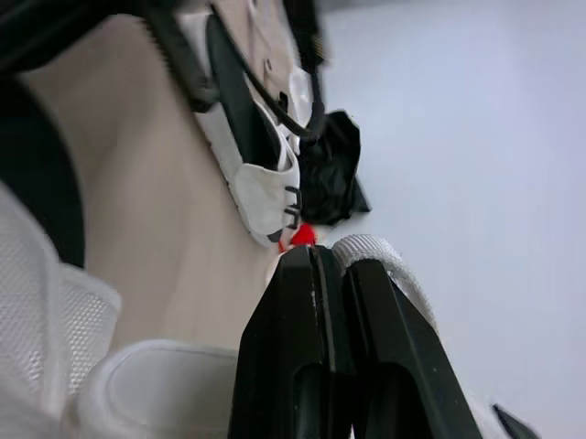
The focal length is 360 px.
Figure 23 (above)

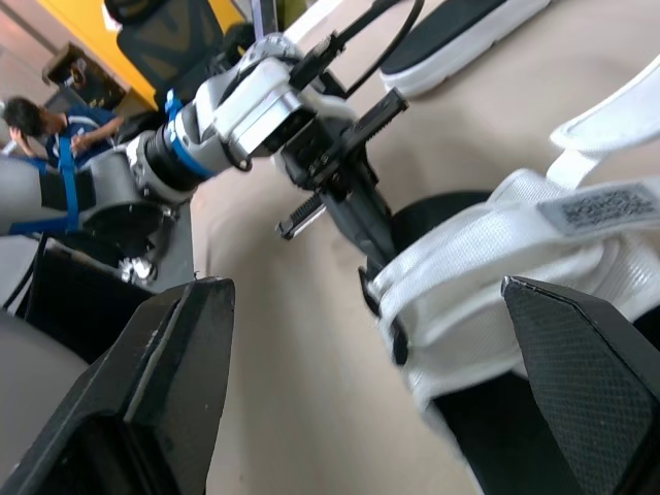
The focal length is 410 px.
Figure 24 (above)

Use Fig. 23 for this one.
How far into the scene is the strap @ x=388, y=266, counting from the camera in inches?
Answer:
3.2 inches
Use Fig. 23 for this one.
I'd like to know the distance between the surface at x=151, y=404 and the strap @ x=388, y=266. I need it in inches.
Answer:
2.3 inches
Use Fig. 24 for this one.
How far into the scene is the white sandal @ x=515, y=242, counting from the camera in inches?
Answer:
5.4 inches
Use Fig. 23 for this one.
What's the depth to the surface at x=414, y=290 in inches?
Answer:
3.4 inches
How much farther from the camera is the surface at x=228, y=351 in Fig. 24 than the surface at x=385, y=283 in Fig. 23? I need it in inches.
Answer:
0.9 inches
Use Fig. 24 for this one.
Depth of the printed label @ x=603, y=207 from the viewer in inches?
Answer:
5.5 inches
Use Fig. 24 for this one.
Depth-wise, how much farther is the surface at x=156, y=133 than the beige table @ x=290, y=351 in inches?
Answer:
2.4 inches
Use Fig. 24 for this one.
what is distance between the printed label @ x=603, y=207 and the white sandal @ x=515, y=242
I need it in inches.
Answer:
1.4 inches
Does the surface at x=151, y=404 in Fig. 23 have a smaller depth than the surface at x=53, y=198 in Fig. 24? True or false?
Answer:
True
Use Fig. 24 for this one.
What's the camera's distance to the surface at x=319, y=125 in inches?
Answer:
9.3 inches
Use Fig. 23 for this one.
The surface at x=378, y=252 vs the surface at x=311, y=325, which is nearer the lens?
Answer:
The surface at x=311, y=325
